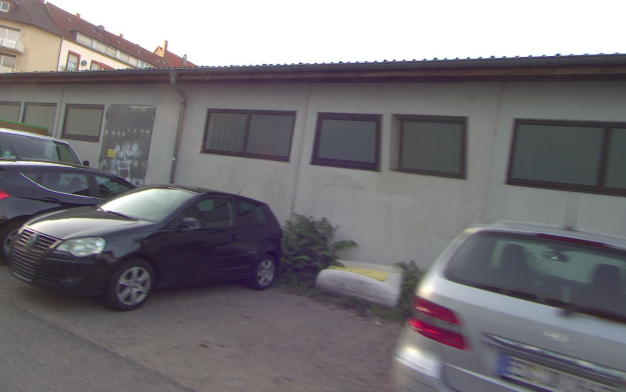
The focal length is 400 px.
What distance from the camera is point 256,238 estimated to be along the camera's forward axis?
629cm

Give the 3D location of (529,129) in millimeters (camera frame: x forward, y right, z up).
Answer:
(6307, 3405, 1008)

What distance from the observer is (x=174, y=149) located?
988 centimetres

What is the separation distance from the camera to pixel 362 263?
7.30 metres

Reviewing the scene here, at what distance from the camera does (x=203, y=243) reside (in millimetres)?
5316

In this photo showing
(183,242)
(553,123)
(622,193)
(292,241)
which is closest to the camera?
(183,242)

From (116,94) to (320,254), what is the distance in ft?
25.9

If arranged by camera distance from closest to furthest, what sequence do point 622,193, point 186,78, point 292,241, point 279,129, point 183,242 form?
point 183,242, point 622,193, point 292,241, point 279,129, point 186,78

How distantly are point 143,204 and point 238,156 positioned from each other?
380 cm

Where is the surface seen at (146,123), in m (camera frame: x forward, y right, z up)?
(10.51, -4.33, 1.81)

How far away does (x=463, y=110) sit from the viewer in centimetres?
676

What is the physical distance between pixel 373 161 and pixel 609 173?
3.60 m

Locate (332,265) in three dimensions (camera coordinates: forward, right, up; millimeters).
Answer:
(7379, 359, -1216)

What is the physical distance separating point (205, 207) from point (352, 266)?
9.95 ft

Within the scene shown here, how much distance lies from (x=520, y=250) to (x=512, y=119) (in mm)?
4763

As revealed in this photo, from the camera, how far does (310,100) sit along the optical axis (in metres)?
8.17

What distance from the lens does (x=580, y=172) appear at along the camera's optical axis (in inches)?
233

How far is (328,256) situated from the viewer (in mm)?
7221

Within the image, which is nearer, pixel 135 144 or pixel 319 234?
pixel 319 234

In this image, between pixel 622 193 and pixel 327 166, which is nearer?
pixel 622 193

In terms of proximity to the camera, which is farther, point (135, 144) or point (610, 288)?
point (135, 144)

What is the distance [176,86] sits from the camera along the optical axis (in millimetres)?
9618

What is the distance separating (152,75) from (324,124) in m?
4.90
